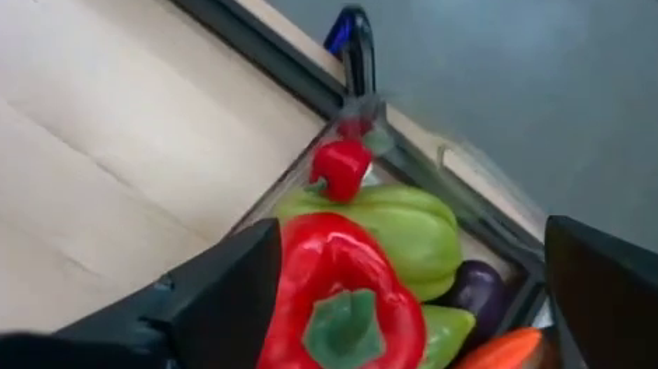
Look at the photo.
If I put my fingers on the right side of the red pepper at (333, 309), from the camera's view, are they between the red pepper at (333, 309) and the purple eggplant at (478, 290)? yes
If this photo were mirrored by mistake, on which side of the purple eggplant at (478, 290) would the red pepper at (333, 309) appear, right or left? right
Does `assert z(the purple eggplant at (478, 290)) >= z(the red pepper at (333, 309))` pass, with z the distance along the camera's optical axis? yes
